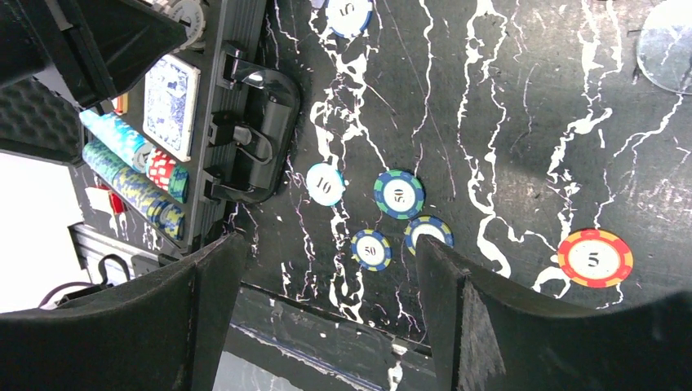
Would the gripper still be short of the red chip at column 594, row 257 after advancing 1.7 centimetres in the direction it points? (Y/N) Y.
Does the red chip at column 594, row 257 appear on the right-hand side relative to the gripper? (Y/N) Y.
